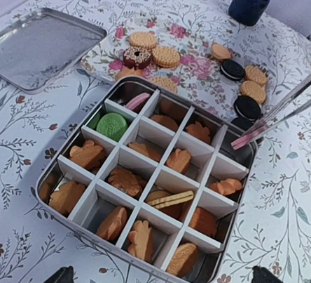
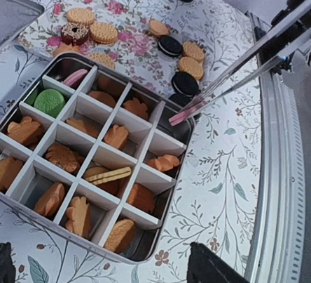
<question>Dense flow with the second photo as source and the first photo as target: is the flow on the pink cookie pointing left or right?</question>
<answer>Right</answer>
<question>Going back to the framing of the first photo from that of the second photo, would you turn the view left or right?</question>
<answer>Left</answer>
